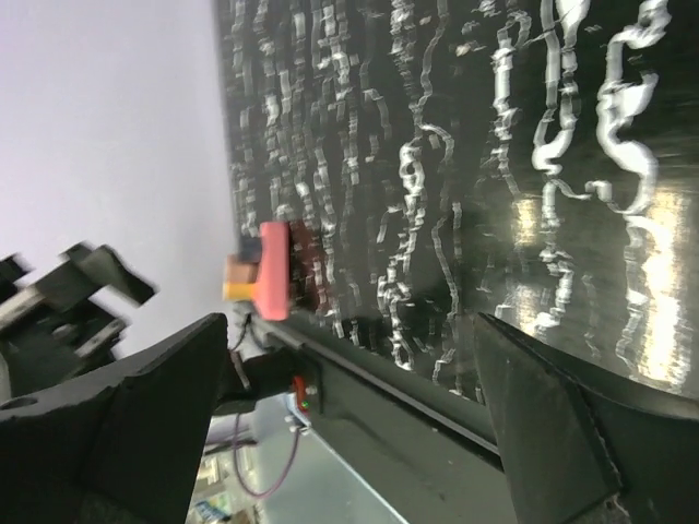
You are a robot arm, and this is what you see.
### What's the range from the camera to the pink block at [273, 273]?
Approximately 58.1 cm

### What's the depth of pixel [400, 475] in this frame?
Approximately 42.7 cm

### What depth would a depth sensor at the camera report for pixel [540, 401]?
Approximately 9.6 cm

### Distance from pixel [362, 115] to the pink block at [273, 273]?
Approximately 26.1 cm

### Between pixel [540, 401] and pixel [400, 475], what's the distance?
Approximately 37.6 cm

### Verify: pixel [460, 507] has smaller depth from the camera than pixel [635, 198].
No

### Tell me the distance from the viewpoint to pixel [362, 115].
Approximately 40.4 cm

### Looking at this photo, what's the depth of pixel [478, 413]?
Approximately 32.8 cm

